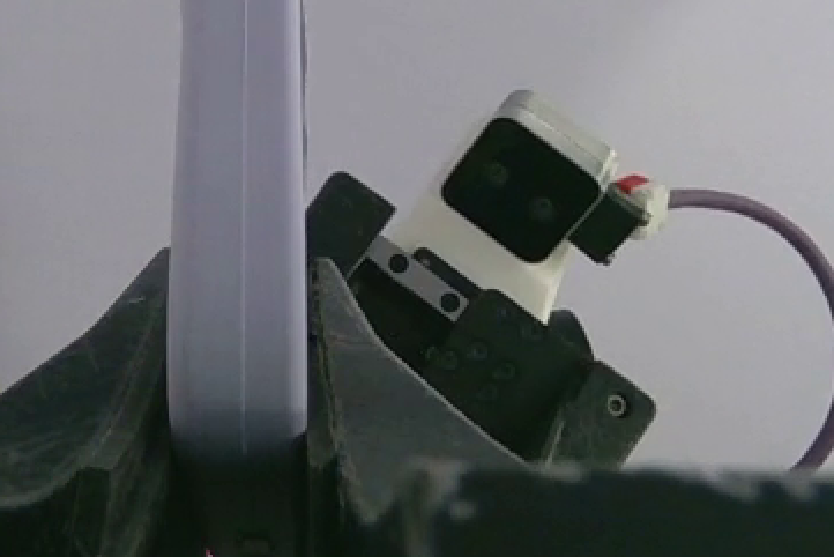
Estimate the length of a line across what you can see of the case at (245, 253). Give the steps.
Physical size ≈ 1.3 cm
Endpoints: (169, 253), (306, 253)
Size in pixels = 306 − 169 = 137 px
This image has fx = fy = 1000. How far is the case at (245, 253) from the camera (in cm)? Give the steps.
Distance = focal length × physical size ÷ size in pixels = 1000 × 1.3 ÷ 137 = 9.5 cm
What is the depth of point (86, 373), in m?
0.096
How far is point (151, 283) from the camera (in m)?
0.126
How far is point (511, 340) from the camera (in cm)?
30.6
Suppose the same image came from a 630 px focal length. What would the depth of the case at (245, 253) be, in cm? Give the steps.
Distance = focal length × physical size ÷ size in pixels = 630 × 1.3 ÷ 137 = 6.0 cm
